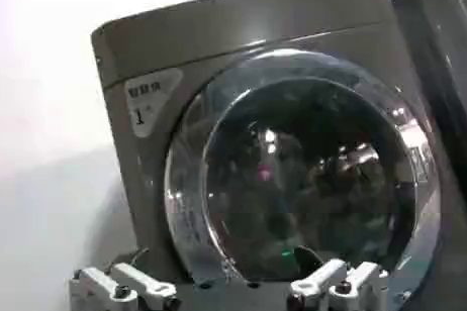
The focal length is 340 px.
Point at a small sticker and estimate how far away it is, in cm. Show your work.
Pixel: (150, 89)
Opposite edges: (125, 83), (162, 105)
Apparent span = √((162 − 125)² + (105 − 83)²) = 43 px
Physical span ≈ 8.5 cm
Depth = focal length × physical span ÷ apparent span = 340 × 8.5 ÷ 43 = 67.2 cm
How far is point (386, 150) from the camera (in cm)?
68.0
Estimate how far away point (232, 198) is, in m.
0.681
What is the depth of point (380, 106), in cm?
66.7
